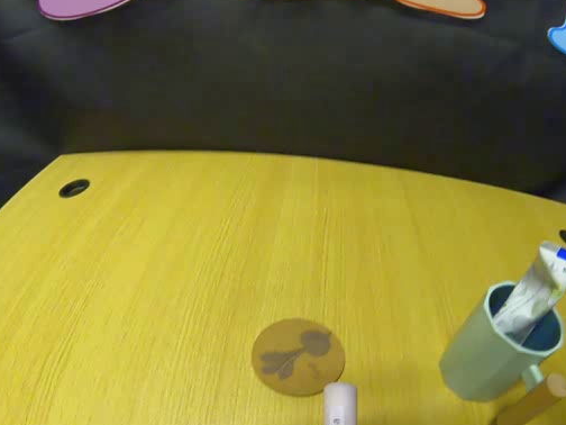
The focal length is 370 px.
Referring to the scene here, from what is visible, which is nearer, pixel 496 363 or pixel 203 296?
pixel 496 363

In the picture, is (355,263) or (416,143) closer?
(355,263)

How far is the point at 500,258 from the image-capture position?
1.452 feet

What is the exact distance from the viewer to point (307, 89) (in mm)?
561

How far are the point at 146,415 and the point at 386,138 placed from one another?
58.1 centimetres

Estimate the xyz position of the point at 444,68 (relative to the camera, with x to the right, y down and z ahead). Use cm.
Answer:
(24.1, -28.4, 50.5)

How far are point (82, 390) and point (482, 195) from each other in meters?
0.69

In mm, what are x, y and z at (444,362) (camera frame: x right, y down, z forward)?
(147, 152, 277)

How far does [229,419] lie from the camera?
241 mm

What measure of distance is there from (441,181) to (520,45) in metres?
0.33

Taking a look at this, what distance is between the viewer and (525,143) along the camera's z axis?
0.57 m

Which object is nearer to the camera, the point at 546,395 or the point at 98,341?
the point at 546,395

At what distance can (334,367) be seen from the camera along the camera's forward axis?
0.934ft

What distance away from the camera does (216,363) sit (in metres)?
0.29

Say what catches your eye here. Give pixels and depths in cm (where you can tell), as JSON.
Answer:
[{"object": "toothpaste", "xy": [542, 287]}, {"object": "cup", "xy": [486, 362], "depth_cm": 22.4}, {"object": "toothbrush", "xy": [339, 424], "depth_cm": 11.6}]

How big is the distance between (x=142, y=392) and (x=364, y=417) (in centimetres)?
19.5

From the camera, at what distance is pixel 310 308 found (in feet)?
1.15

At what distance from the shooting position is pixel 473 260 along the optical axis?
43.2cm
